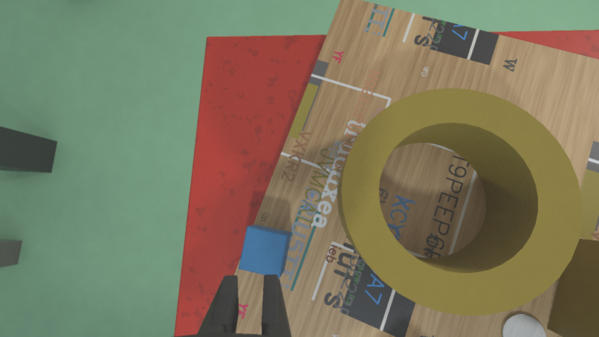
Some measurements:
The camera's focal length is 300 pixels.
(1) Is the gripper more to the left than the roll of tape at pixel <515, 196> is? Write 1 for yes and 0 for no.
Solution: 1
(2) Is the gripper more to the left than the coin at pixel <522, 326> is? Write 1 for yes and 0 for no.
Solution: 1
(3) Is the gripper more to the left than the spot at <510, 301> is? Write 1 for yes and 0 for no.
Solution: 1
(4) Is the gripper more to the left than the spot at <584, 68> is? Write 1 for yes and 0 for no.
Solution: 1
(5) Is the gripper more to the left than the spot at <356, 216> is? Write 1 for yes and 0 for no.
Solution: 1
